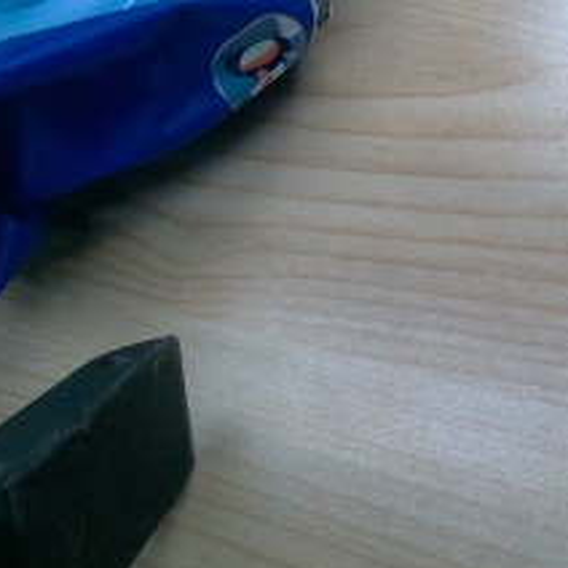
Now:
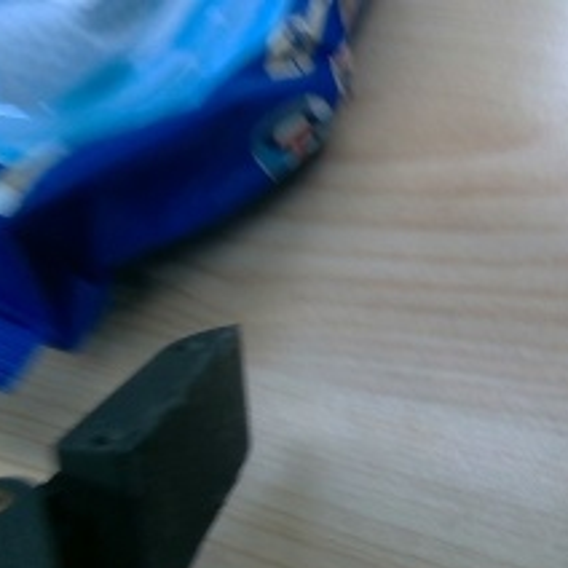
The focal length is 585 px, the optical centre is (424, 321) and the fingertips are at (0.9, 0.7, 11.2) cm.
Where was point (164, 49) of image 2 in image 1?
out of view
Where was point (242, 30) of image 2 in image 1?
out of view
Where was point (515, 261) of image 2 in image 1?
[507, 211]
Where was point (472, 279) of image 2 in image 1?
[459, 231]
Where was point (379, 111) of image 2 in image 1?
[360, 42]
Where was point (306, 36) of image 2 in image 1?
out of view
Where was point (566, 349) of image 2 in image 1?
[562, 310]
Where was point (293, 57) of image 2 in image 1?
out of view
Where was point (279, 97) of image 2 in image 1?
[243, 15]
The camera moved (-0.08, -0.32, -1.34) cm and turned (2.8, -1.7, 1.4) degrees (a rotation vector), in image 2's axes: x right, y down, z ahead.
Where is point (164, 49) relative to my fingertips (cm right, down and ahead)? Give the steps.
In image 1: out of view, so can't triangulate
Depth by eye ≈ 12.0 cm
Right of the camera = (x − centre x) × depth ÷ focal length = (164 − 424) × 12.0 ÷ 585 = -5.3 cm
Down from the camera = (y − centre y) × depth ÷ focal length = (49 − 321) × 12.0 ÷ 585 = -5.6 cm
From the fingertips = (right, down, depth) − fingertips = (-5.3, -5.6, 12.0) − (0.9, 0.7, 11.2) = (-6.2, -6.3, 0.8) cm
Would the fingertips close on that exact spot? no
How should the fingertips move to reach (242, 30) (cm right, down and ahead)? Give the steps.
In image 1: out of view, so can't triangulate
Depth by eye ≈ 12.2 cm
Right of the camera = (x − centre x) × depth ÷ focal length = (242 − 424) × 12.2 ÷ 585 = -3.8 cm
Down from the camera = (y − centre y) × depth ÷ focal length = (30 − 321) × 12.2 ÷ 585 = -6.1 cm
From the fingertips = (right, down, depth) − fingertips = (-3.8, -6.1, 12.2) − (0.9, 0.7, 11.2) = (-4.7, -6.8, 1.0) cm
Would the fingertips close on that exact spot? no
